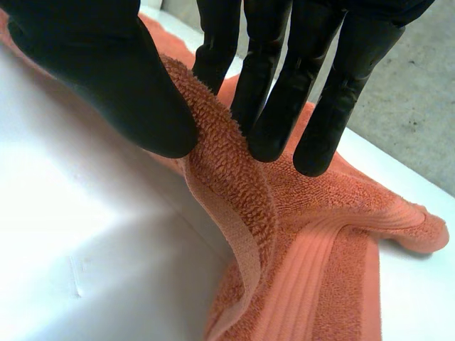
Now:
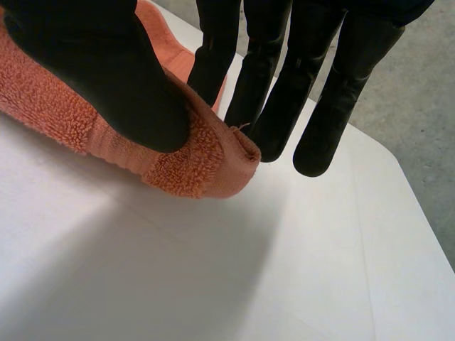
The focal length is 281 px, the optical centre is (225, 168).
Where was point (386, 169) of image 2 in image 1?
out of view
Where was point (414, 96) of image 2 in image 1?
out of view
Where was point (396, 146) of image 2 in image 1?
out of view
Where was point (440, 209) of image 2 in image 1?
out of view
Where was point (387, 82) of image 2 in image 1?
out of view
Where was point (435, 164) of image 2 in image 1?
out of view
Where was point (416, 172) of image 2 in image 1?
out of view
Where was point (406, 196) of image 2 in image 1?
out of view
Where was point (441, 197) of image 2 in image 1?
out of view
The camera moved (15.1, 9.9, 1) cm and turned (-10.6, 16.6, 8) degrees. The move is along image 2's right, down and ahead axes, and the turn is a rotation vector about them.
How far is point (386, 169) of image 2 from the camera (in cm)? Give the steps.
Same point in image 1: out of view, so can't triangulate
Depth ~ 46.9 cm
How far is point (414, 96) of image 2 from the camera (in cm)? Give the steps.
Same point in image 1: out of view, so can't triangulate
Depth ~ 55.7 cm
